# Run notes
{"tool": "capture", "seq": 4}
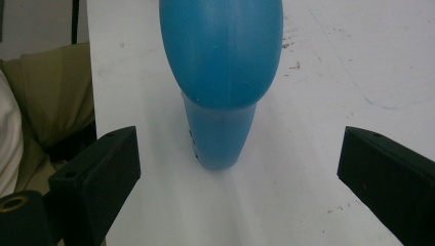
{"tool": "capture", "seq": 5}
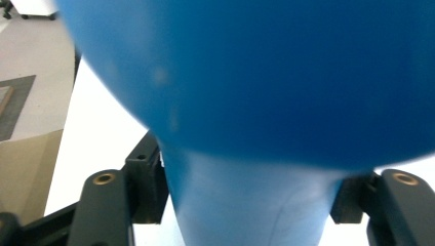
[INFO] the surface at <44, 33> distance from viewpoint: 2118 mm
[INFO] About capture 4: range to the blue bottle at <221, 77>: 86 mm
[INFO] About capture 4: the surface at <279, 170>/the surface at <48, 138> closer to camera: The surface at <279, 170>
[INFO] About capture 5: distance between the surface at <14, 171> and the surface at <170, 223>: 334 mm
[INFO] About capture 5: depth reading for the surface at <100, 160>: 192 mm
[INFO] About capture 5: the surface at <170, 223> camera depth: 152 mm
